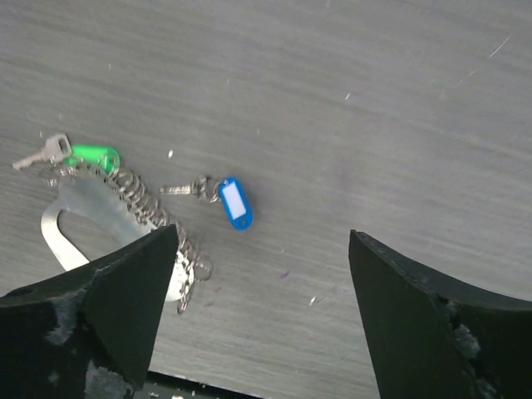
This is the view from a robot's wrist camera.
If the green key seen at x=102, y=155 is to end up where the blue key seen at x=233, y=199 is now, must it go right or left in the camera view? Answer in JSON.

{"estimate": "right"}

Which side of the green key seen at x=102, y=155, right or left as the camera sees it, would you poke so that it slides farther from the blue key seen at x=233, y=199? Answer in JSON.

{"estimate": "right"}

